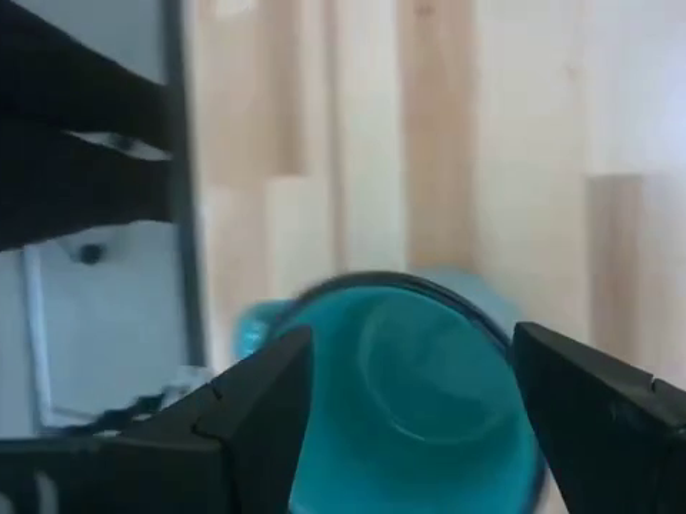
1. In this picture, how far from the camera is pixel column 590, row 410 (centimeters)?
7.3 cm.
2. Which is nearer in depth, pixel column 119, row 270 or pixel column 525, row 97?
Pixel column 525, row 97.
3. Distance of pixel column 75, row 280 from camera < 65 cm?
No.
4. Okay, how far behind pixel column 632, row 250 does pixel column 409, row 36 sit (centimeters)?
3.7 cm.
